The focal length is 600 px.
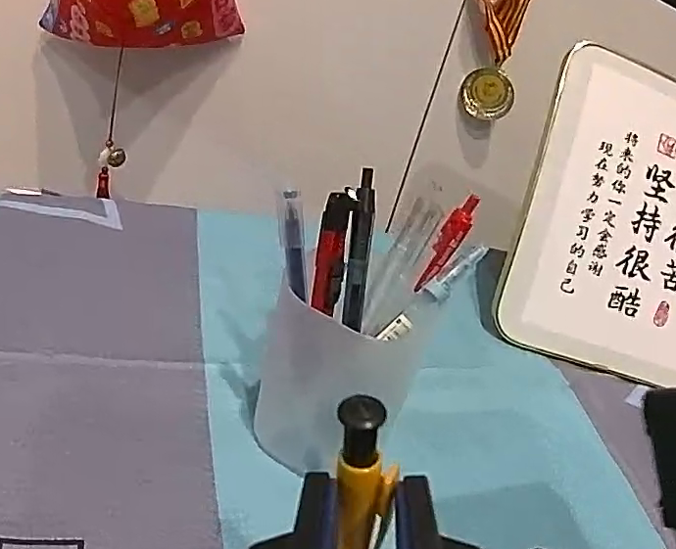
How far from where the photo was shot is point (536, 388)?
39.5 centimetres

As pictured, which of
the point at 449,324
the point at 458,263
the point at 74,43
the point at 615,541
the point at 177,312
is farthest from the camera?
the point at 74,43

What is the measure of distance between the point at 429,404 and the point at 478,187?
0.462 m

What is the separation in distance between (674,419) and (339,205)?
17.6 cm

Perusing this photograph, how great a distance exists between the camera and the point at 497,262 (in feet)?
1.779

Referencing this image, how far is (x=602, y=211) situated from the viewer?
16.50 inches

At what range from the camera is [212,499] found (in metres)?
0.259

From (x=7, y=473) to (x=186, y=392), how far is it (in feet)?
0.354

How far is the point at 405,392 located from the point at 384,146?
0.477 metres

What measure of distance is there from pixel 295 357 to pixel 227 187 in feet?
1.582

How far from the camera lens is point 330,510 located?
9.9 centimetres

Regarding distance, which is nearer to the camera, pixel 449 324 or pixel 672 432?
pixel 672 432

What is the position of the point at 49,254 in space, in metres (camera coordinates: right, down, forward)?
(-0.200, -0.018, 0.384)

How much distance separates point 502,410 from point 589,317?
119mm

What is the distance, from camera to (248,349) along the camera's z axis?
35.5 cm

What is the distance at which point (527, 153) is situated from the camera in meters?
0.736

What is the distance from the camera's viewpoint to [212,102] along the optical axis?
645mm

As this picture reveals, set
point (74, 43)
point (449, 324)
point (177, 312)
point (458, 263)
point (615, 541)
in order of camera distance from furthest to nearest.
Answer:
1. point (74, 43)
2. point (449, 324)
3. point (177, 312)
4. point (615, 541)
5. point (458, 263)

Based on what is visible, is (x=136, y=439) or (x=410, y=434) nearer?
(x=136, y=439)

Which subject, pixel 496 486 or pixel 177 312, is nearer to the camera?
pixel 496 486

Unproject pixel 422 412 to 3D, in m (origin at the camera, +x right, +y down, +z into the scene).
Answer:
(0.050, 0.081, 0.347)

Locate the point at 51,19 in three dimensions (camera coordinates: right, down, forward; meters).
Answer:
(-0.289, -0.264, 0.520)

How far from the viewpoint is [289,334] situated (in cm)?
25.7
